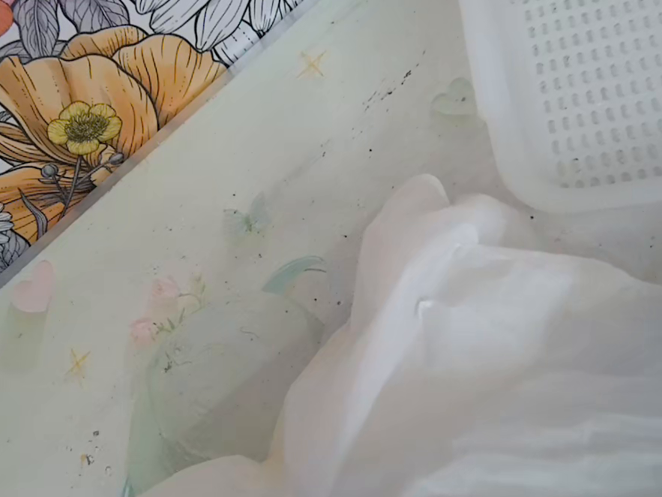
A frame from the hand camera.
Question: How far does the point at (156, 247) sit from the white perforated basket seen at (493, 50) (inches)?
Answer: 12.6 in

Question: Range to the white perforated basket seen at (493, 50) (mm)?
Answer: 304 mm

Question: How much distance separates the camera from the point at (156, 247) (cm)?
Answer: 45.9 cm

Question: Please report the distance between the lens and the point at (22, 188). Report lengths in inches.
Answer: 18.8 in

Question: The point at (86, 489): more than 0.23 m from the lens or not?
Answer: yes

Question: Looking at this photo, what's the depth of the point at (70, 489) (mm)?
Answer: 414 mm

